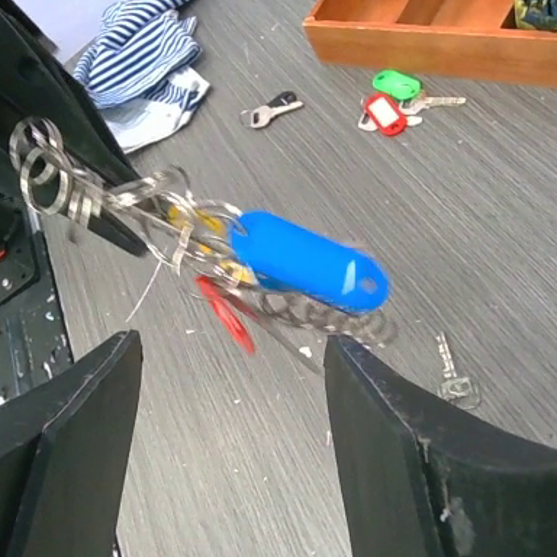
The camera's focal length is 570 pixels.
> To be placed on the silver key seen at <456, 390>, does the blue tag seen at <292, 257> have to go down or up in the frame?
down
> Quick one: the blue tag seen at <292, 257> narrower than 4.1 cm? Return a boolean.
true
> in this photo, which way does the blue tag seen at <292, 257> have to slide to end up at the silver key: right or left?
right
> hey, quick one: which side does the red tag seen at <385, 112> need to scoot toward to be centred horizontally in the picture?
left
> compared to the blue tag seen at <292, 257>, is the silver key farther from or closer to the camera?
farther
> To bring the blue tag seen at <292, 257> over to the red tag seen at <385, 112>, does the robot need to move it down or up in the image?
up
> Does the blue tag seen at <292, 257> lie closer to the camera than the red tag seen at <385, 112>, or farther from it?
closer
